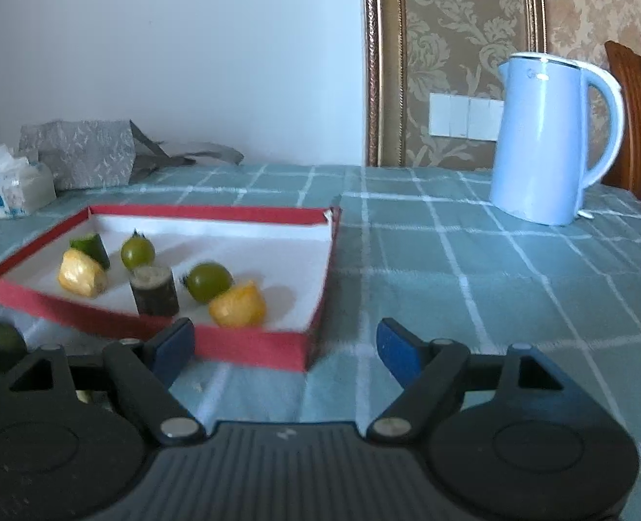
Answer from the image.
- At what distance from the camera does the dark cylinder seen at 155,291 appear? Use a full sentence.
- Looking through the camera, the dark cylinder seen at 155,291 is about 0.244 meters away.
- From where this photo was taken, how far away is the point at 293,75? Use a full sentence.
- The distance from the camera to the point at 293,75 is 0.744 meters.
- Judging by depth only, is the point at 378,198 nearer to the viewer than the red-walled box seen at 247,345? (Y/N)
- N
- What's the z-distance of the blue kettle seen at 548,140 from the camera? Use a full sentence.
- The blue kettle seen at 548,140 lies at roughly 0.402 meters from the camera.
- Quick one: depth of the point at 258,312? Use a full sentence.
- From where the picture was taken, the point at 258,312 is about 0.248 meters away.
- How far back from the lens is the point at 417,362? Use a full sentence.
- The distance from the camera to the point at 417,362 comes out to 0.102 meters.
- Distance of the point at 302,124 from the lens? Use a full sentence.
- Looking through the camera, the point at 302,124 is about 0.797 meters away.
